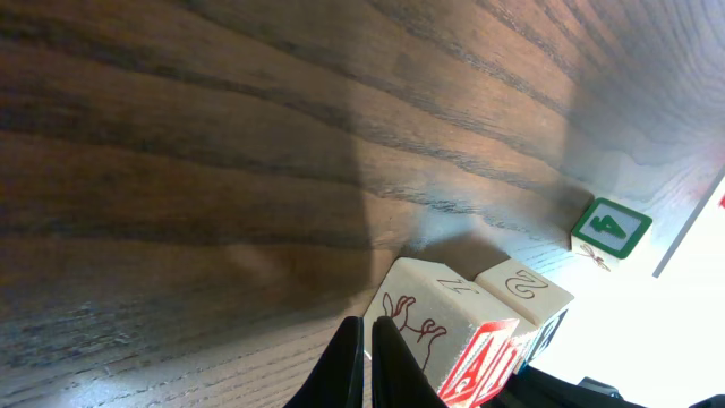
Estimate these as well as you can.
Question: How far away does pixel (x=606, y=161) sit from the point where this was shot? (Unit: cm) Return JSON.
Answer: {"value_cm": 20.3}

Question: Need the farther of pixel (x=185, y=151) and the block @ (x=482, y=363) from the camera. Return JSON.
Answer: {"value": "block @ (x=482, y=363)"}

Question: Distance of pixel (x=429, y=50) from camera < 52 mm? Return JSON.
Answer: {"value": false}

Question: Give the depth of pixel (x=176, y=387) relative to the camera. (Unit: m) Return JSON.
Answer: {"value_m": 0.076}

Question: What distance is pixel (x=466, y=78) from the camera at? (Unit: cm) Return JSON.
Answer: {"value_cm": 9.2}

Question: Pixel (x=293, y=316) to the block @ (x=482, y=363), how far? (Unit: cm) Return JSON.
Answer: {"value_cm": 5.4}

